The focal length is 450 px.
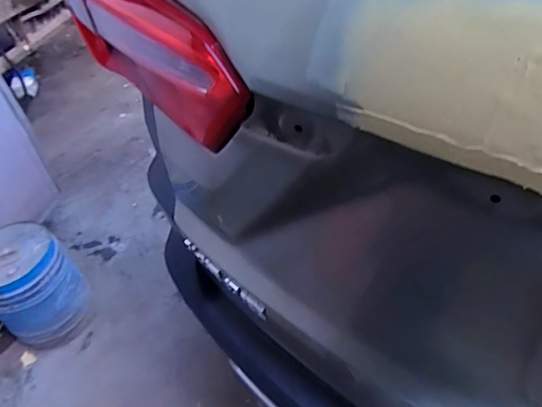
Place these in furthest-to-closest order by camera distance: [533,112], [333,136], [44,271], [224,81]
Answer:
[44,271]
[224,81]
[333,136]
[533,112]

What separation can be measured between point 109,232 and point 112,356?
0.49m

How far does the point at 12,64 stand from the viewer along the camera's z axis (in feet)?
6.42

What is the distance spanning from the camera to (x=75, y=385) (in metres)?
1.41

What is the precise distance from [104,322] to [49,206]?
423mm

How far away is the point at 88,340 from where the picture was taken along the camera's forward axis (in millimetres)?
1484

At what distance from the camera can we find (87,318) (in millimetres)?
1504

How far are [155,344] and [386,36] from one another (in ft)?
4.52

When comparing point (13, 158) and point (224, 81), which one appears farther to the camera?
point (13, 158)

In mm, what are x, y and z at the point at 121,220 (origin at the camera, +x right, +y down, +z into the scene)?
(-580, 65, 1802)

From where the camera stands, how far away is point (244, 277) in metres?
0.59

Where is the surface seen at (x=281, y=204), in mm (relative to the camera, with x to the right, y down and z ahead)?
(11, 1, 463)

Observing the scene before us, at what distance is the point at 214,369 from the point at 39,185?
0.81 m

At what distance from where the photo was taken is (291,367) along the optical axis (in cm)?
67.0

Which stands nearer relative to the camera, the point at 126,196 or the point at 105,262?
the point at 105,262

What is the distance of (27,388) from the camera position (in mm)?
1412

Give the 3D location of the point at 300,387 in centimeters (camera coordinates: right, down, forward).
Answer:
(4.3, 26.6, 65.4)

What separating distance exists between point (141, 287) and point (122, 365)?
0.27m

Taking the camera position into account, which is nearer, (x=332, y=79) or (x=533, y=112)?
(x=533, y=112)

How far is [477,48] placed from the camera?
0.777 feet

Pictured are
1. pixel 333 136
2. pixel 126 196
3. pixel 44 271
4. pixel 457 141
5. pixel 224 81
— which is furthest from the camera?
pixel 126 196

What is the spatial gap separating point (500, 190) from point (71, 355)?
4.871 ft

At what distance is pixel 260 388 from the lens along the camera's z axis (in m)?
0.71
